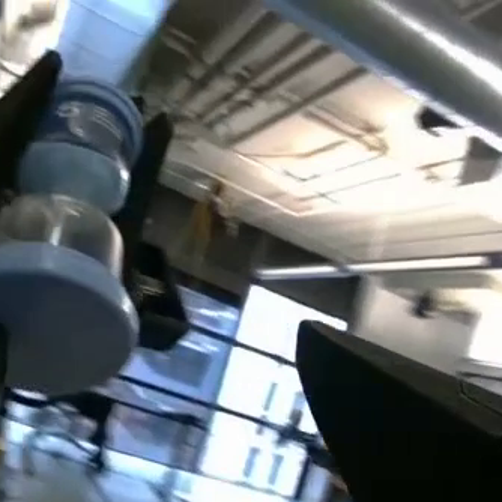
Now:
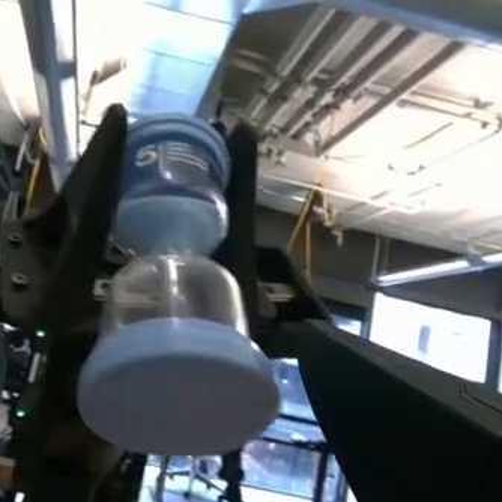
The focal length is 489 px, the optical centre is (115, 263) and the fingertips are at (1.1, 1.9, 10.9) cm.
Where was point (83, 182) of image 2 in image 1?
out of view
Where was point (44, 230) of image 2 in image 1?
out of view
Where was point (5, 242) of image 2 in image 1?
out of view
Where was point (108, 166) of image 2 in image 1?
[30, 107]
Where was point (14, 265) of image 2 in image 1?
out of view
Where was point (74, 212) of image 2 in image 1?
out of view
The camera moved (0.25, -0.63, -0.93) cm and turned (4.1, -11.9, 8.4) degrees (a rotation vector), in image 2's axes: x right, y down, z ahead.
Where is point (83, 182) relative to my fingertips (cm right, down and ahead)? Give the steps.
Match in image 1: out of view, so can't triangulate
Depth ~ 15.8 cm
Right of the camera = (x - centre x) * depth / focal length = (83 - 115) * 15.8 / 489 = -1.0 cm
Down from the camera = (y - centre y) * depth / focal length = (182 - 263) * 15.8 / 489 = -2.6 cm
From the fingertips = (right, down, depth) - fingertips = (-1.0, -2.6, 15.8) - (1.1, 1.9, 10.9) = (-2.1, -4.5, 4.9) cm
Between the fingers? no
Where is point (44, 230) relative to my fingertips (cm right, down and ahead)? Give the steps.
Match in image 1: out of view, so can't triangulate
Depth ~ 19.3 cm
Right of the camera = (x - centre x) * depth / focal length = (44 - 115) * 19.3 / 489 = -2.8 cm
Down from the camera = (y - centre y) * depth / focal length = (230 - 263) * 19.3 / 489 = -1.3 cm
From the fingertips = (right, down, depth) - fingertips = (-2.8, -1.3, 19.3) - (1.1, 1.9, 10.9) = (-3.9, -3.2, 8.4) cm
Between the fingers? no
